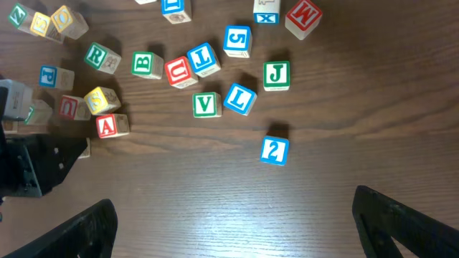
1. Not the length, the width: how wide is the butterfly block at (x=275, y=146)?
31mm
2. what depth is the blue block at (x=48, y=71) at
338mm
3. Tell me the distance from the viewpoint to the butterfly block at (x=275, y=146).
272mm
